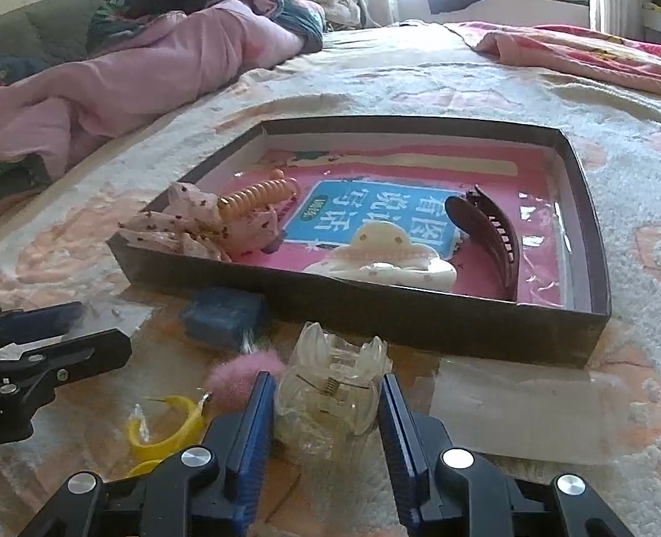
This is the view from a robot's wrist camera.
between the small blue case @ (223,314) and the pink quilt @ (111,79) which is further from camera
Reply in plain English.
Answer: Looking at the small blue case @ (223,314) and the pink quilt @ (111,79), the one further back is the pink quilt.
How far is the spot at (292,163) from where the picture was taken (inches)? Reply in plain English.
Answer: From the viewpoint of this photo, the spot at (292,163) is 15 in away.
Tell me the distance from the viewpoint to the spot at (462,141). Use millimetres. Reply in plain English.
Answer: The spot at (462,141) appears at a camera distance of 321 mm.
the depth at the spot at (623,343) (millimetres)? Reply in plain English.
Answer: The spot at (623,343) is at a depth of 150 mm.
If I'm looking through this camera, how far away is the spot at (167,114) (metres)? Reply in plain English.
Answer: Measured from the camera, the spot at (167,114) is 0.74 m away.
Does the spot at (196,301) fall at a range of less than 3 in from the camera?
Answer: no
